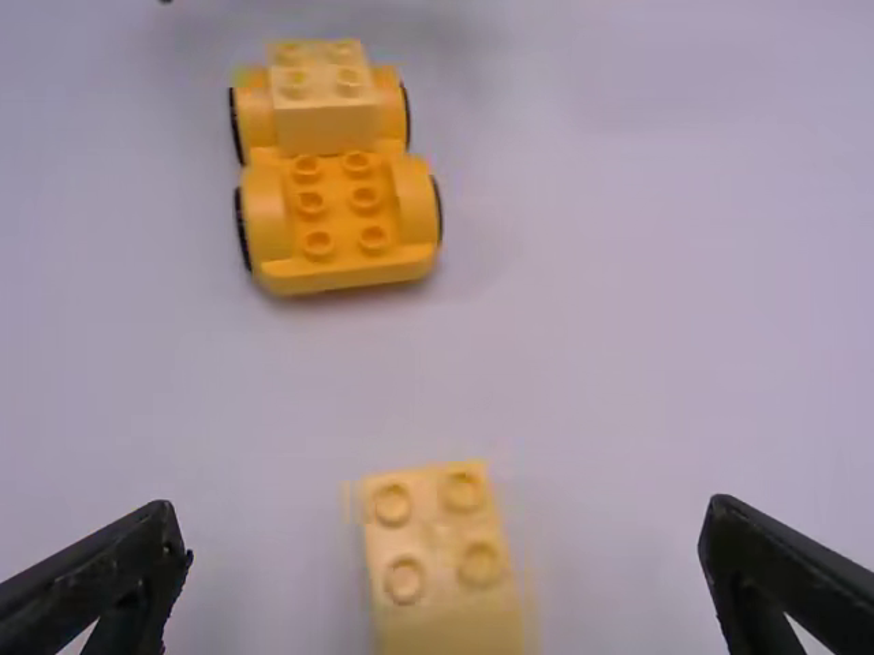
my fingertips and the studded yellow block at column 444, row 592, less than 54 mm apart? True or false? true
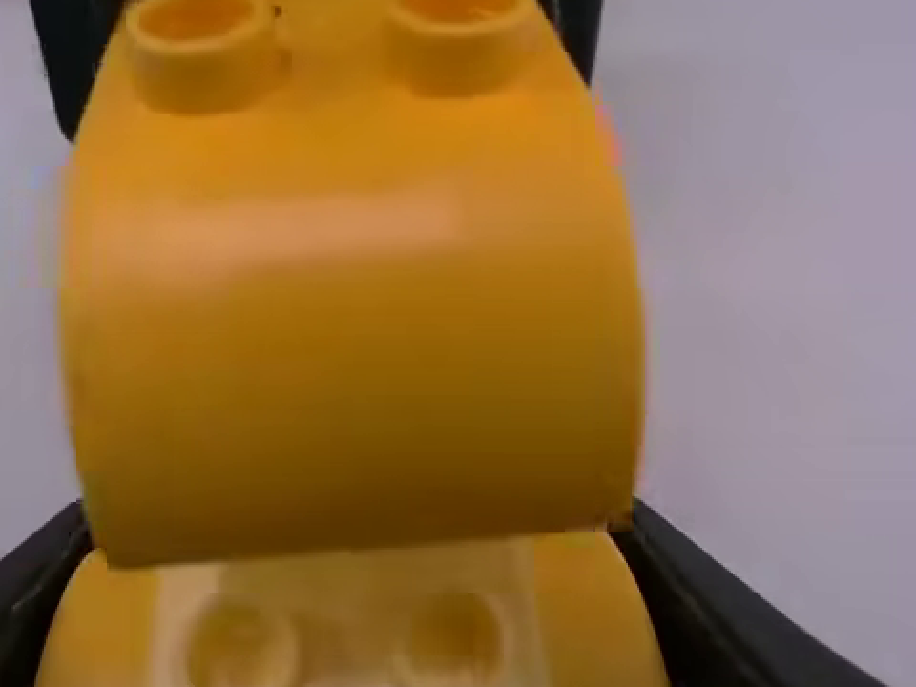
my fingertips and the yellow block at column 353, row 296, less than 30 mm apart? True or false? false
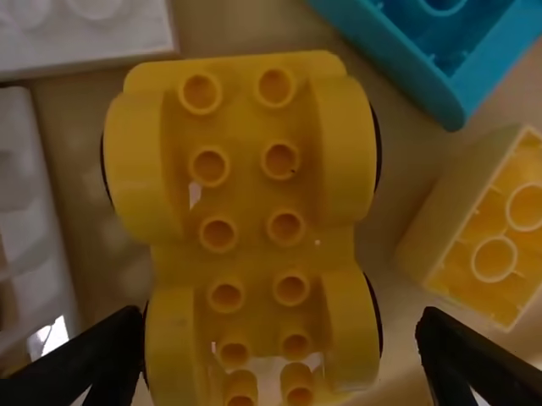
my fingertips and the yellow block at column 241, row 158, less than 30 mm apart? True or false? false
